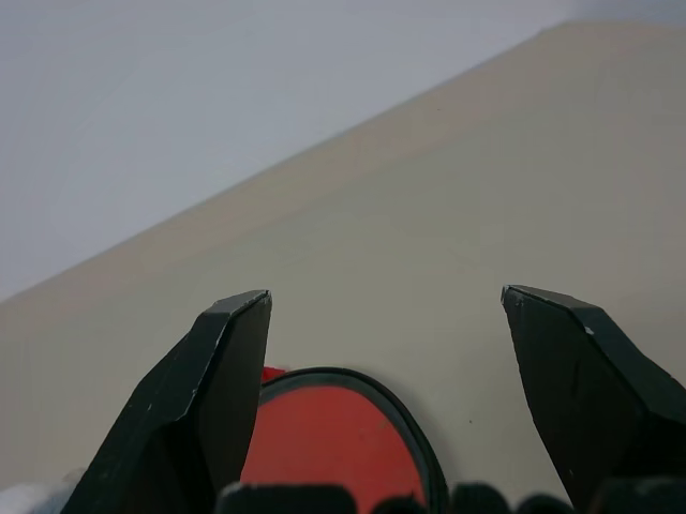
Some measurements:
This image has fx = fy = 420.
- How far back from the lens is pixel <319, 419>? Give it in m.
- 0.232 meters.
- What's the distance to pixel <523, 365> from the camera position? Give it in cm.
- 9.2 centimeters.
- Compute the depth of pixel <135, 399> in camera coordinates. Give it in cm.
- 6.1 centimeters.
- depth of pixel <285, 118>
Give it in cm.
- 59.1 centimeters.
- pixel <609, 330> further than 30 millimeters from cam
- Yes.
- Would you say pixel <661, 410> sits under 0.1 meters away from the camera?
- Yes.
